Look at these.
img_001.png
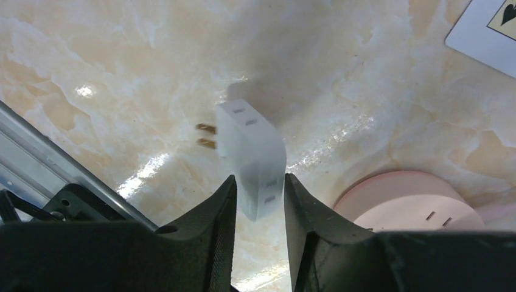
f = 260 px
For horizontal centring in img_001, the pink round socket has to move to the left.
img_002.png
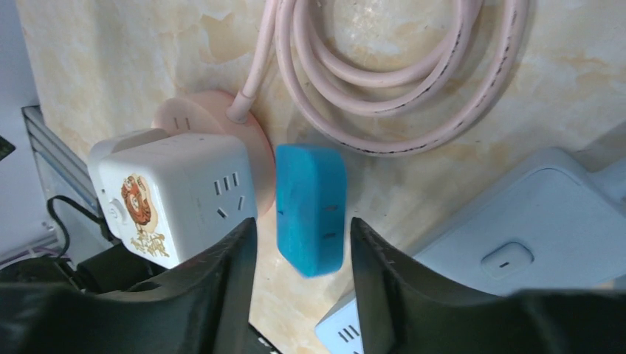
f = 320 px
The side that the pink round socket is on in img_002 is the left.
